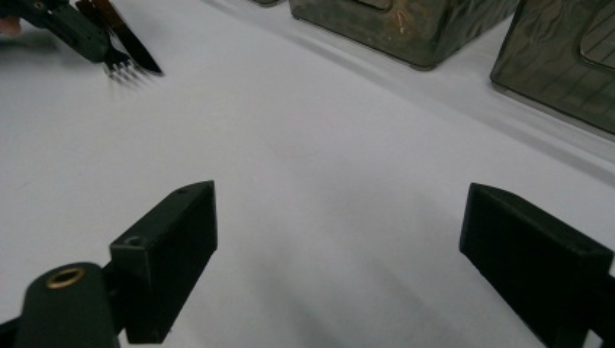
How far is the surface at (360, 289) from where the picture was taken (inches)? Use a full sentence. From where the picture was taken, the surface at (360, 289) is about 5.0 inches away.
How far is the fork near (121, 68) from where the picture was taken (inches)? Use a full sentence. From where the picture was taken, the fork near (121, 68) is about 10.4 inches away.
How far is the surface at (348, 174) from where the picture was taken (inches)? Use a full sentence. From where the picture was taken, the surface at (348, 174) is about 6.5 inches away.
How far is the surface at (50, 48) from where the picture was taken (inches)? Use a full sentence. From where the picture was taken, the surface at (50, 48) is about 11.9 inches away.
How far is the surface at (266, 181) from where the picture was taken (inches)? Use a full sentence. From where the picture was taken, the surface at (266, 181) is about 6.6 inches away.
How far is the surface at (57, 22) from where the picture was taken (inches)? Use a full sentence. From where the picture was taken, the surface at (57, 22) is about 9.4 inches away.
